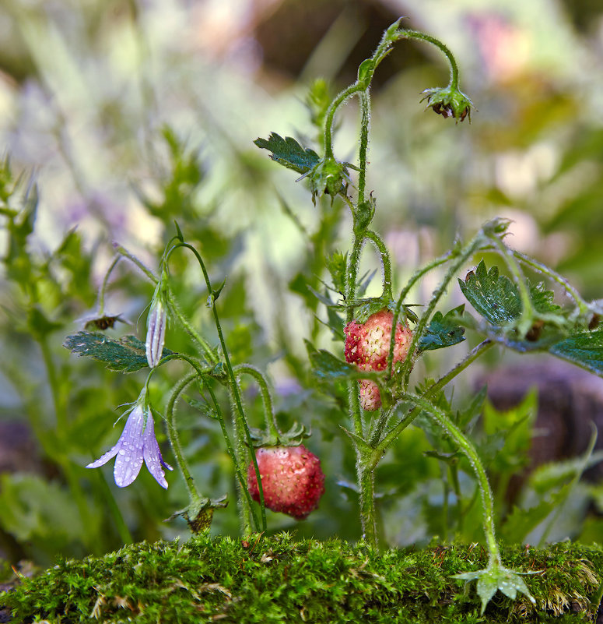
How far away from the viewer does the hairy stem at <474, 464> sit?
roughly 7 inches
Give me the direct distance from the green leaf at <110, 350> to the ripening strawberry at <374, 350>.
roughly 2 inches
